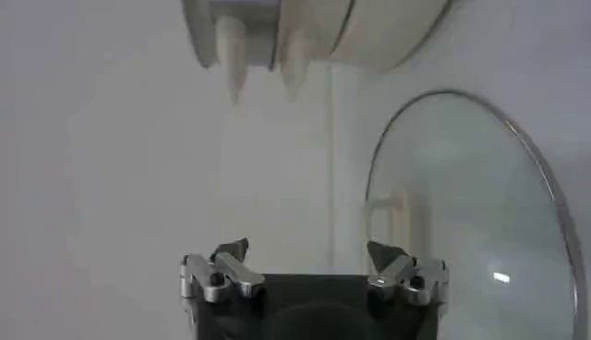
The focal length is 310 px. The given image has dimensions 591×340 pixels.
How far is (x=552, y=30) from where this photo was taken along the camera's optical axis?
0.18 m

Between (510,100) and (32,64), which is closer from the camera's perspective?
(510,100)

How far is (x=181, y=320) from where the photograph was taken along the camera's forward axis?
605 millimetres

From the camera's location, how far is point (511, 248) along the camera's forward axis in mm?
215

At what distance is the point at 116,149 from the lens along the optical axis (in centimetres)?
56.7

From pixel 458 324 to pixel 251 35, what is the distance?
31.4 cm

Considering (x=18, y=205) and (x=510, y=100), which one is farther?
(x=18, y=205)

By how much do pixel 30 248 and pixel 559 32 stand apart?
2.535ft

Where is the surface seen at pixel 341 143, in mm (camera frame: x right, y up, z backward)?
(90, 50, -573)

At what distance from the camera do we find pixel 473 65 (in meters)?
0.24

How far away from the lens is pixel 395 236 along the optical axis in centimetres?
38.1

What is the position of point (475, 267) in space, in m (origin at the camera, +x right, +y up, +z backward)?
(0.150, -0.080, -0.250)

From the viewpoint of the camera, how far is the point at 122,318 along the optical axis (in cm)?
58.7

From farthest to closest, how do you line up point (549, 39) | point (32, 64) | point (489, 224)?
point (32, 64), point (489, 224), point (549, 39)

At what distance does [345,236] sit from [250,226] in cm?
19.0

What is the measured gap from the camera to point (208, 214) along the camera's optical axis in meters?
0.60

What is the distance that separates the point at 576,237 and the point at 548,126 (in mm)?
67

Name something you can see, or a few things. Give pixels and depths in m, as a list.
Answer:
- cover (471, 212): 0.250 m
